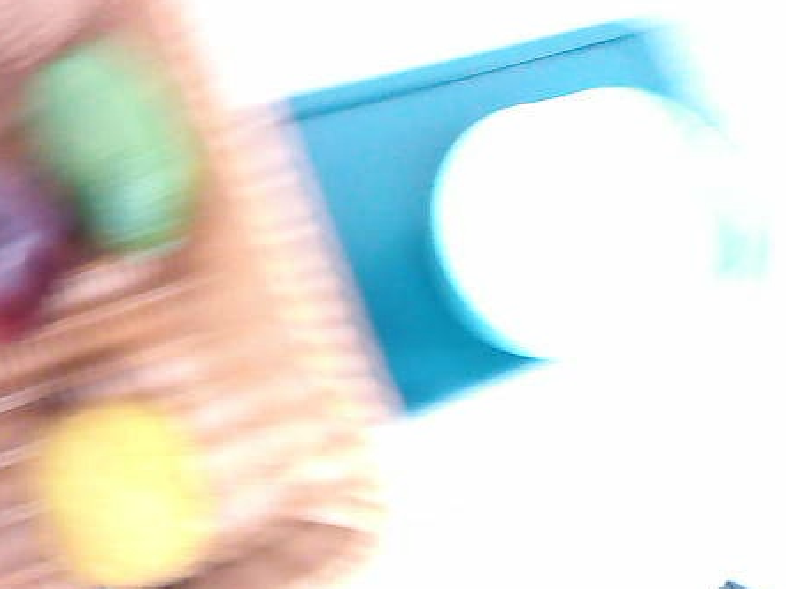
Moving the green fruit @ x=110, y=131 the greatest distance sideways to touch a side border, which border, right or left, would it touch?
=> Right.
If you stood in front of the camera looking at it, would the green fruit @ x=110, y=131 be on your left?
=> No.
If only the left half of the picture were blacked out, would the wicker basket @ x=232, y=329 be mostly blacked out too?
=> Yes.
